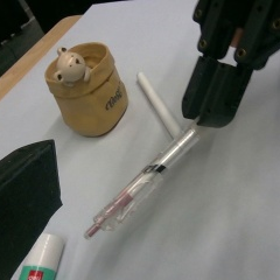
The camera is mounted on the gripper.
* **nearer of pixel column 62, row 155 and pixel column 106, row 202:** pixel column 106, row 202
* **pixel column 251, row 261 camera depth:** 177 millimetres
* **distance from camera to the yellow bear cup seen at column 88, row 88:** 259 millimetres
* **closer to camera (the white stick seen at column 159, row 104 vs pixel column 243, row 57):** pixel column 243, row 57
